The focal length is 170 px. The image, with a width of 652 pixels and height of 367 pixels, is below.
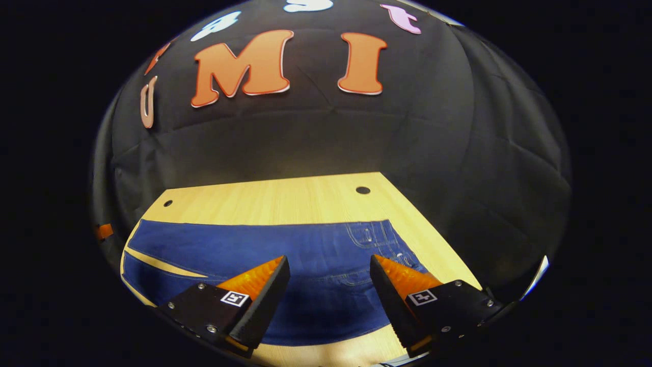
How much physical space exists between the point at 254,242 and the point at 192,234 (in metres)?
0.228

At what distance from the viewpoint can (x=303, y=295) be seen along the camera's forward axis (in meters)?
0.238

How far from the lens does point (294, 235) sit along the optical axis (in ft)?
1.278

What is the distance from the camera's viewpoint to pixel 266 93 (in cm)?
41.6

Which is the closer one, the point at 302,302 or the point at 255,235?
the point at 302,302

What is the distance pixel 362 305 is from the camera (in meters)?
0.215

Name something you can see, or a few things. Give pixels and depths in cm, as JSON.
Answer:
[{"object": "waist", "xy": [386, 239], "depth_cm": 36.8}]

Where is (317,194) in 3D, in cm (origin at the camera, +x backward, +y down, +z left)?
(-57.3, 2.6, 3.4)

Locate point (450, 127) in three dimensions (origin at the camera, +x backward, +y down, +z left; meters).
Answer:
(-0.590, -0.342, -0.612)

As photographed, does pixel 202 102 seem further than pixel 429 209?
No

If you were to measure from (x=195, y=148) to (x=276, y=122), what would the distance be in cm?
35.1

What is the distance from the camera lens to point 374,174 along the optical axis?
0.753m

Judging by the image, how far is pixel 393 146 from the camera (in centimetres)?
65.7

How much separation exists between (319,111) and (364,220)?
1.395 feet

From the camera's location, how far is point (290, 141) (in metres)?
0.563

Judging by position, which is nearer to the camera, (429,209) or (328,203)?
(328,203)

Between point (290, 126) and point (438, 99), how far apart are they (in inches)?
26.13

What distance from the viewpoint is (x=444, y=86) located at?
1.499 ft
